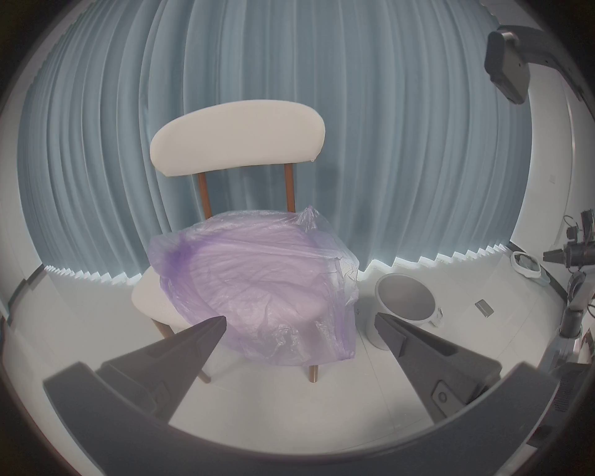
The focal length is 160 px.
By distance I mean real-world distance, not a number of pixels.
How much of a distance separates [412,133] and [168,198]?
115.4cm

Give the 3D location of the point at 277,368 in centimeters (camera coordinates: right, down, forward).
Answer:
(-6.9, 46.3, 47.6)

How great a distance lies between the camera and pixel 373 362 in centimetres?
46.5

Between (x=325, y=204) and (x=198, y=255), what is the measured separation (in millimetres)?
566

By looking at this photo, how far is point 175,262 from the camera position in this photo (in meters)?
0.262

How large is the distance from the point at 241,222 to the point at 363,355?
631mm

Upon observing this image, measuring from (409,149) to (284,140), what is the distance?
63.5cm

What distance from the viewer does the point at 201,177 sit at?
18.62 inches

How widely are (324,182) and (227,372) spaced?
0.846 meters

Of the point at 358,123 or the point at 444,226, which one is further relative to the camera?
the point at 444,226

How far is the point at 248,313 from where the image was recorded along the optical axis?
0.205 meters

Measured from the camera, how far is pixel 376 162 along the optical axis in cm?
63.4

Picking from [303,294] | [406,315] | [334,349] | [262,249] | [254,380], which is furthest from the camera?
[406,315]

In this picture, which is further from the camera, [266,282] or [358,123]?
[358,123]

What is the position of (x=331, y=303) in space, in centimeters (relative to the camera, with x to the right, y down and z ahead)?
(4.6, 8.9, 20.6)

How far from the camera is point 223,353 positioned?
1.661 feet

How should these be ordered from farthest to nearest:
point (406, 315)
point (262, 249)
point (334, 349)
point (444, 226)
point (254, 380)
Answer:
point (444, 226)
point (406, 315)
point (254, 380)
point (262, 249)
point (334, 349)

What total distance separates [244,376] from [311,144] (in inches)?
30.17

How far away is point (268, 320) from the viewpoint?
0.196 m

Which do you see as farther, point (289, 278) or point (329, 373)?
point (329, 373)

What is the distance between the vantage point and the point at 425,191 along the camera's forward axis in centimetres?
70.6

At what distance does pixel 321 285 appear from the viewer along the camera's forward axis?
0.244m

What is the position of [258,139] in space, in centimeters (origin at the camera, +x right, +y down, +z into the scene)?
(-10.7, -27.3, 39.6)
